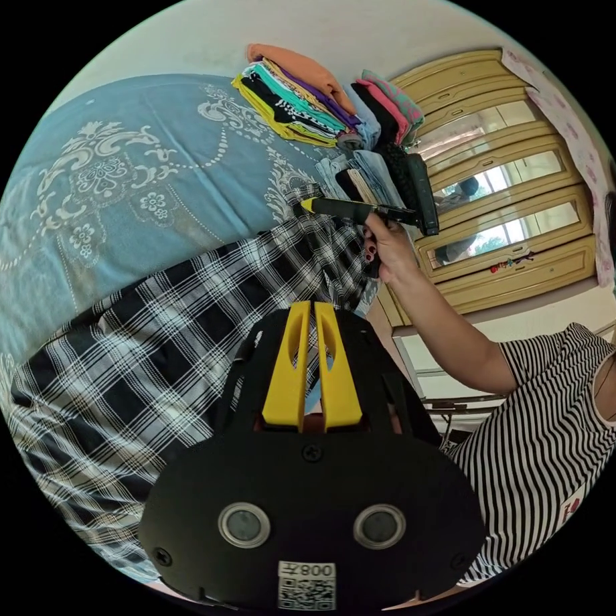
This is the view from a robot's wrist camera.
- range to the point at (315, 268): 0.344 meters
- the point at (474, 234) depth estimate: 0.970 meters
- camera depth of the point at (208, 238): 0.234 meters
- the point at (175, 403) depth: 0.155 meters
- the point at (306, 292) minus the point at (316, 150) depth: -0.196 meters
